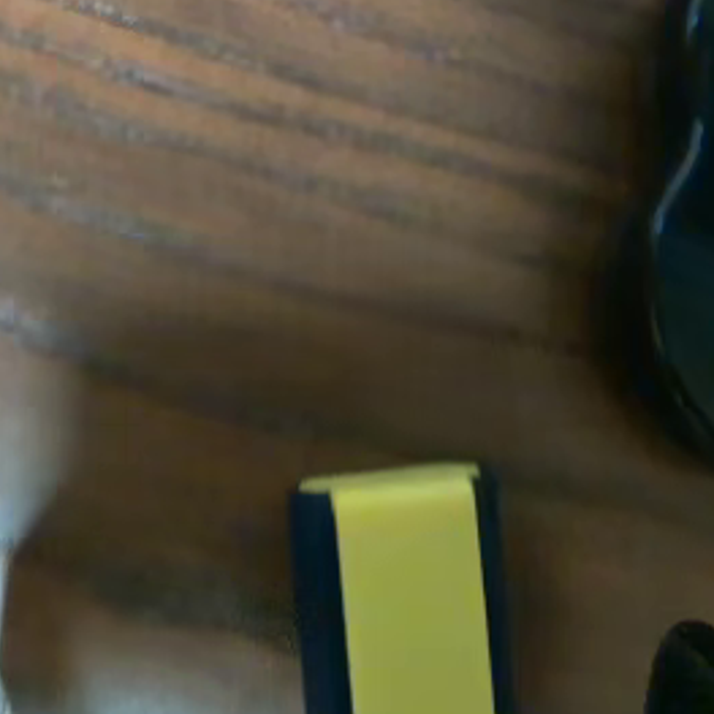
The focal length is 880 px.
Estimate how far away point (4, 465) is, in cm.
10.8
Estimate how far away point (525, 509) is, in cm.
11.3
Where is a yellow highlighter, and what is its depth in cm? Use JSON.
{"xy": [400, 560], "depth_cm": 9.6}
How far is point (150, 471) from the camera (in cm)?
10.9
